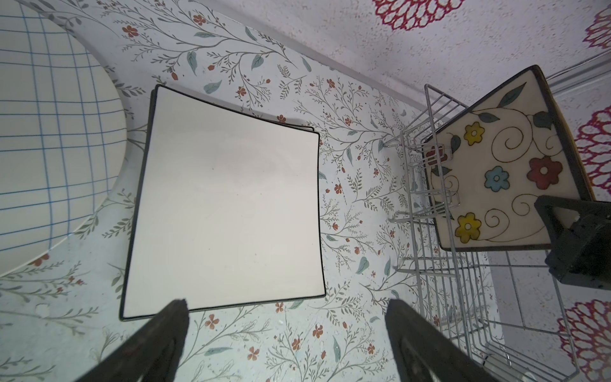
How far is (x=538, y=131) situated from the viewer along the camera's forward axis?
10.91 inches

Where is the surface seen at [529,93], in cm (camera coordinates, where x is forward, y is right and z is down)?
(28.6, 32.4, -12.0)

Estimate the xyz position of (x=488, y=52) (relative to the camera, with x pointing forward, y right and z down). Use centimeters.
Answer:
(45.6, 43.0, -27.2)

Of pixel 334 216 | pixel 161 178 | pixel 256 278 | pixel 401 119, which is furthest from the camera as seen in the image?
pixel 401 119

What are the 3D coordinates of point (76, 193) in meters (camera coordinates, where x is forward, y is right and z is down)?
(0.206, -0.202, 0.004)

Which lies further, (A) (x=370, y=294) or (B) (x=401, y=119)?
(B) (x=401, y=119)

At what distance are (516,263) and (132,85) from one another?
88.0 cm

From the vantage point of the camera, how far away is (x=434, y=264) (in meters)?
0.445

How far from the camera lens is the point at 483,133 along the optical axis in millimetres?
339

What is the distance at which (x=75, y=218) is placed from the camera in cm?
19.9

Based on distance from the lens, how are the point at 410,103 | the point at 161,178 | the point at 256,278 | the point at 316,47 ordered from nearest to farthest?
the point at 161,178 → the point at 256,278 → the point at 316,47 → the point at 410,103

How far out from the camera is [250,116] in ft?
0.938

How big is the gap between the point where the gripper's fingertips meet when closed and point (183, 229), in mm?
173

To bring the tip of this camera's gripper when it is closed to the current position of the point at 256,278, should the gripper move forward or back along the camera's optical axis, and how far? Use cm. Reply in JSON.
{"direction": "forward", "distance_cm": 15.7}

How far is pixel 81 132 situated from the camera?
0.217 metres

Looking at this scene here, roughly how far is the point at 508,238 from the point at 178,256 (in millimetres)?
430

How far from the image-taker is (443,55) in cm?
46.4

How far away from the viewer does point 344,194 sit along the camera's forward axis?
1.212 ft

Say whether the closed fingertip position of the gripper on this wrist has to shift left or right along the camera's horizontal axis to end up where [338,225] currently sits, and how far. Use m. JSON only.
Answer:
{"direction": "right", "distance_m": 0.085}

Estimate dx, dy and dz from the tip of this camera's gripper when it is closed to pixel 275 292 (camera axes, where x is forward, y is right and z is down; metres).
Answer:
(0.160, -0.013, 0.063)

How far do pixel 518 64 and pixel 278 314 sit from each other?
0.709m

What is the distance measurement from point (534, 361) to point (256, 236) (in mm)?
671

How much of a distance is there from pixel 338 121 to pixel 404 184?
19.6 cm

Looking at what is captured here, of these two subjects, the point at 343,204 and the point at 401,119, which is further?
the point at 401,119

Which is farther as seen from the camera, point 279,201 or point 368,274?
point 368,274

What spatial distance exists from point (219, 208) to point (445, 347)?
22.8 centimetres

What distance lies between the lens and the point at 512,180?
30.0 centimetres
